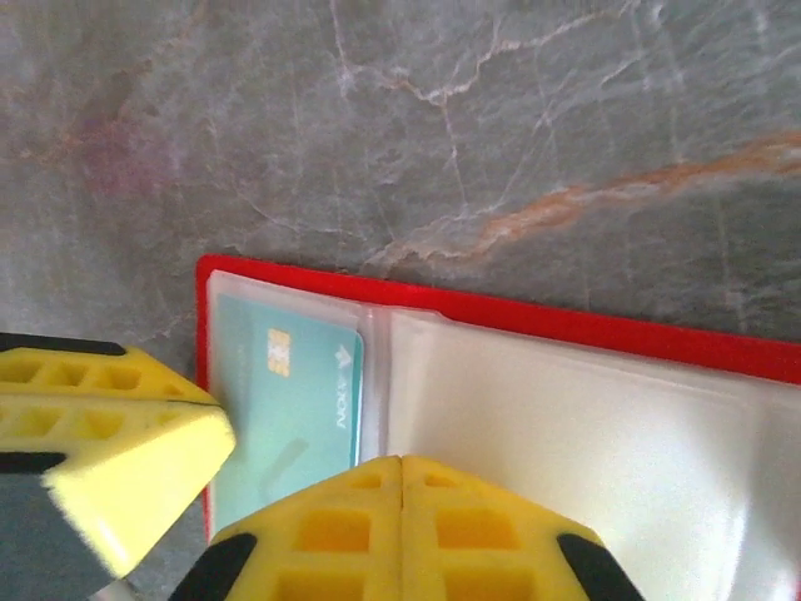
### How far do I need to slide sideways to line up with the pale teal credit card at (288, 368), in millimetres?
29 millimetres left.

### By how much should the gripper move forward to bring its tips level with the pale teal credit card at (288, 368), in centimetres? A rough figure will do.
3 centimetres.

